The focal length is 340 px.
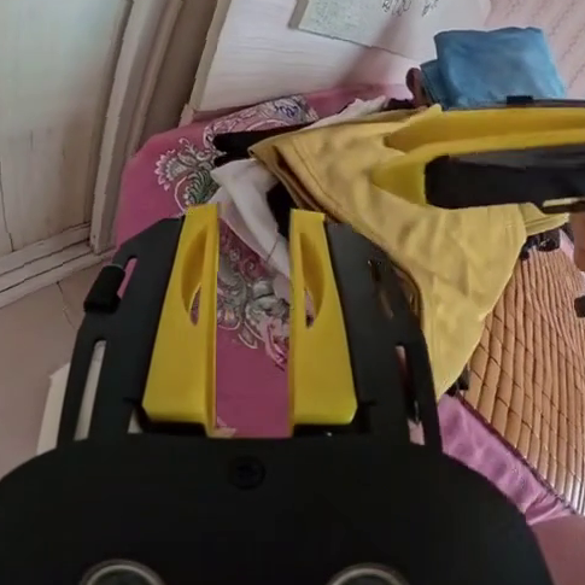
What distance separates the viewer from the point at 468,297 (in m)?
0.334

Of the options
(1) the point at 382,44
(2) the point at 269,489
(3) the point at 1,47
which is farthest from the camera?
(1) the point at 382,44

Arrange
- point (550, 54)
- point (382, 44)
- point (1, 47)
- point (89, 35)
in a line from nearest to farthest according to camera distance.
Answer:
point (1, 47) < point (89, 35) < point (550, 54) < point (382, 44)

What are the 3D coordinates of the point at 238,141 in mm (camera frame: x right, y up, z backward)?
(-61, 170, -357)

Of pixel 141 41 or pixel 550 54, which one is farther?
pixel 550 54

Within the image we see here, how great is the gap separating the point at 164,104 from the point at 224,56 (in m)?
0.215

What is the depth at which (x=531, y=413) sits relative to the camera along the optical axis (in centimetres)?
41.6

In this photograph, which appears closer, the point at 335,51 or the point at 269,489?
the point at 269,489

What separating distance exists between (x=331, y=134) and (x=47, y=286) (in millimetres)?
856

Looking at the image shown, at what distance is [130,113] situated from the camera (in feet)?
1.682

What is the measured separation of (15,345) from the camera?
669mm

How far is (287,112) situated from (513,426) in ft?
1.826

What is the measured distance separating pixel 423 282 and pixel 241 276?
0.666 ft

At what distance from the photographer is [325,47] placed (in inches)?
20.16

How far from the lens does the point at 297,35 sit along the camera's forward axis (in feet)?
1.407

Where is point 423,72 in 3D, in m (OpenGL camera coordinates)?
(0.289, 0.437, -0.581)

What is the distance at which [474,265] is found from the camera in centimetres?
35.6

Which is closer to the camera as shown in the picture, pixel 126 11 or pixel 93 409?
pixel 93 409

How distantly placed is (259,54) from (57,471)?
1.698 feet

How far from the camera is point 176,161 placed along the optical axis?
376 mm

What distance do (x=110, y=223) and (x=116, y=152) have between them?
0.245m

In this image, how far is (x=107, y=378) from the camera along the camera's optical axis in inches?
2.69

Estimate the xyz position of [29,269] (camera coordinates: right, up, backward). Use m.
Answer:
(-0.676, 0.023, -0.723)
